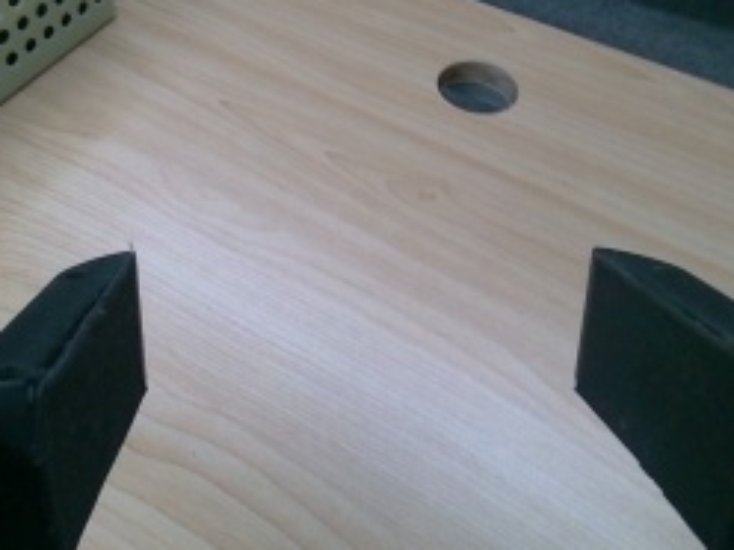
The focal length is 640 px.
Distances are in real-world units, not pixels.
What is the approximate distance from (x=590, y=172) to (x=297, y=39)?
0.200 m

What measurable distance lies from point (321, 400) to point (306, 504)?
0.044 m

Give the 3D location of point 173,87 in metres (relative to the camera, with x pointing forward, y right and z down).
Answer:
(0.379, -0.119, -0.115)

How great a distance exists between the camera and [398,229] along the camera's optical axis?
0.335 m

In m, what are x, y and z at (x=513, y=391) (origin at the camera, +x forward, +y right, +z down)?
(0.291, 0.063, 0.051)

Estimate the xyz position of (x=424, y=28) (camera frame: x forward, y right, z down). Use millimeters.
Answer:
(432, 38, -167)

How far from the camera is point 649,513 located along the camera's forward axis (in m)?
0.269

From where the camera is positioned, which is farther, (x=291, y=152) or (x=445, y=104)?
(x=445, y=104)

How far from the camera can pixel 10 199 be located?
0.320 metres

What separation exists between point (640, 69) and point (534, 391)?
0.249 meters

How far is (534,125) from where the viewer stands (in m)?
0.388

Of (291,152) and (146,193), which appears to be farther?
(291,152)

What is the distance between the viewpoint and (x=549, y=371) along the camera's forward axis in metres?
0.299

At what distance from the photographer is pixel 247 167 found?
34.8 centimetres

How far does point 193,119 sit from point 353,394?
0.190m

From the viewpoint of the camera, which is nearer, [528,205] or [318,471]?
[318,471]

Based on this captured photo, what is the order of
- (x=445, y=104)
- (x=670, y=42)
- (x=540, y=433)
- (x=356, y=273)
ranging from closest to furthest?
1. (x=540, y=433)
2. (x=356, y=273)
3. (x=445, y=104)
4. (x=670, y=42)

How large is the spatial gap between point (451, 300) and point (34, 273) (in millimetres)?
203

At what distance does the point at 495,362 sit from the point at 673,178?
0.164 m

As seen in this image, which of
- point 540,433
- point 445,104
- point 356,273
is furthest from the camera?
point 445,104

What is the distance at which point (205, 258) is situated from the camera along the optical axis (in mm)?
313

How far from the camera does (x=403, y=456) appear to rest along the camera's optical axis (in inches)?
10.63

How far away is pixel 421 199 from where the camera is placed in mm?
348
